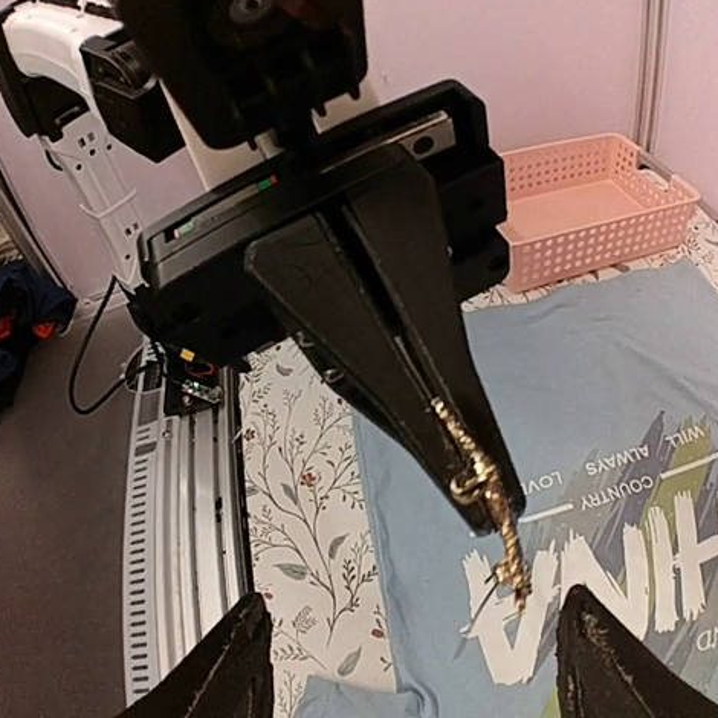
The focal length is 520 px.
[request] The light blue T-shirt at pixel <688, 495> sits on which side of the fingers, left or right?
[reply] Going by the photo, right.
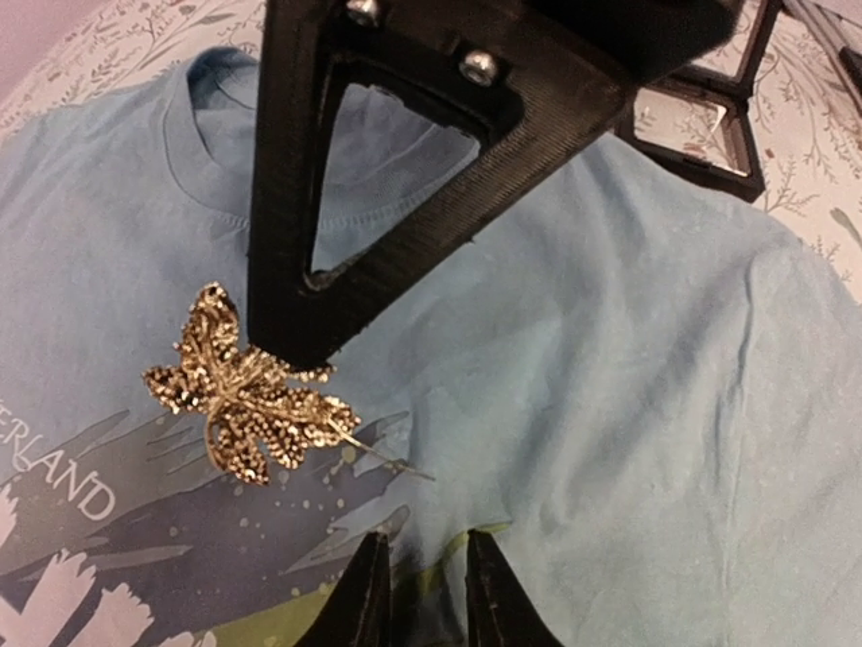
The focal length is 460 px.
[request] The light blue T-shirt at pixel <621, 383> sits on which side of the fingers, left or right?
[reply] Going by the photo, right.
